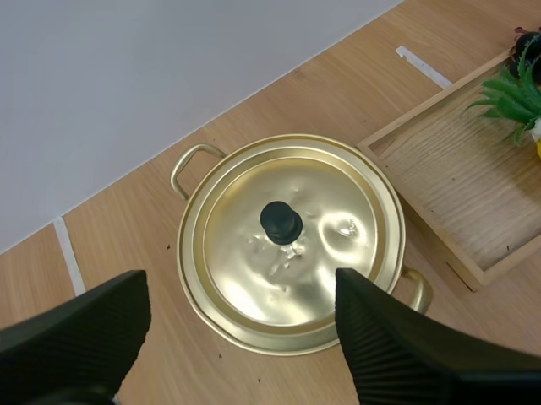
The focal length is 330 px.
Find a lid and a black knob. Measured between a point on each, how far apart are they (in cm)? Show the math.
Lid: pixel (330, 228), depth ≈ 23.7 cm
Black knob: pixel (281, 221), depth ≈ 22.0 cm
Gap in the image plane ≈ 3.6 cm
Depth gap = 23.7 − 22.0 = 1.7 cm
Distance = √(gap in the image plane² + depth gap²) = √(3.6² + 1.7²) = 4.0 cm
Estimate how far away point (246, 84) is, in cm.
38.7
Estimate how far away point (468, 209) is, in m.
0.285
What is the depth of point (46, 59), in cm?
25.8
